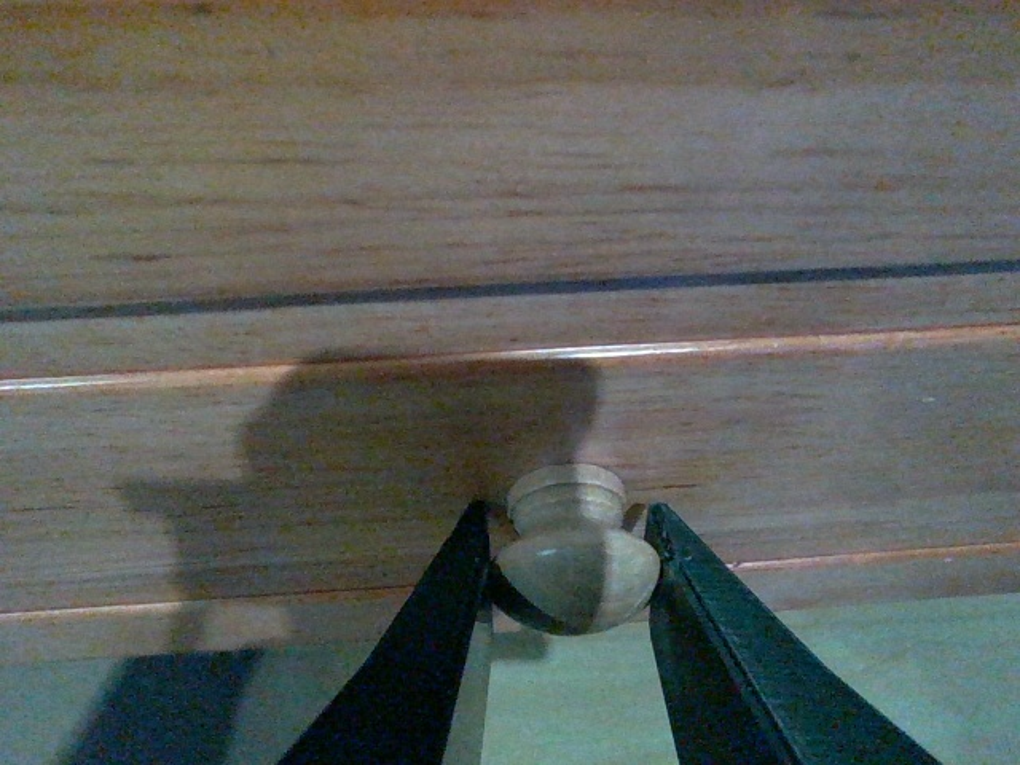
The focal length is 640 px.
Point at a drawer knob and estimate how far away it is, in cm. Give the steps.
Position in the image: (574, 564)
Edges: (559, 466), (592, 631)
Apparent span = √((592 − 559)² + (631 − 466)²) = 168 px
Actual span ≈ 2.3 cm
Depth = focal length × actual span ÷ apparent span = 640 × 2.3 ÷ 168 = 8.8 cm
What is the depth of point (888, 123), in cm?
6.1
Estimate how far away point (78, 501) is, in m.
0.091
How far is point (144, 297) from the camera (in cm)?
6.6
